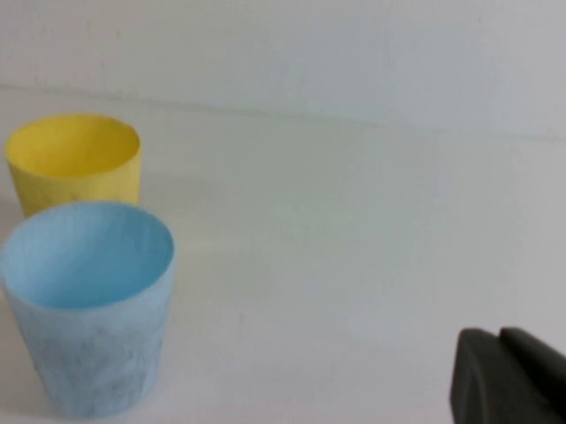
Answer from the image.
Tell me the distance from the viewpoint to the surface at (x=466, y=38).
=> Around 0.519 m.
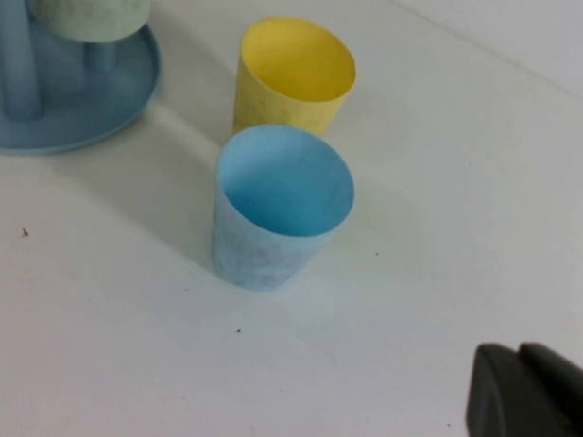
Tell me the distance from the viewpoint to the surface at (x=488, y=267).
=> Around 0.418 m.
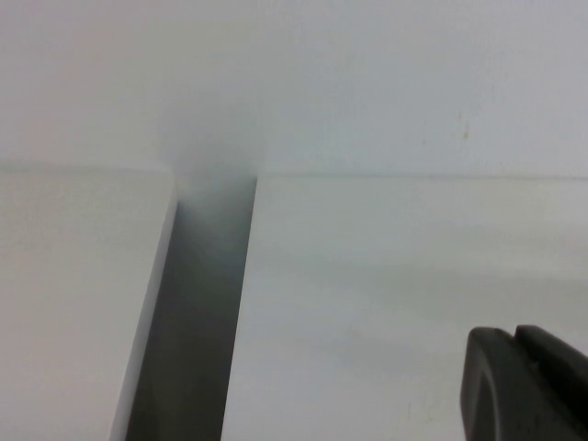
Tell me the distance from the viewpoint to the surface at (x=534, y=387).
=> Around 0.085 m.
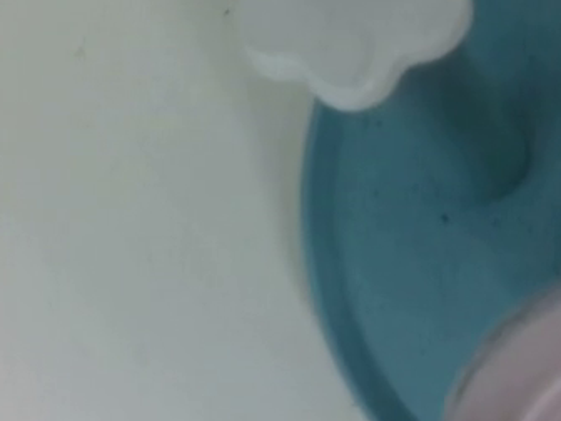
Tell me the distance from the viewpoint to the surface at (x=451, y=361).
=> Around 0.258 m.
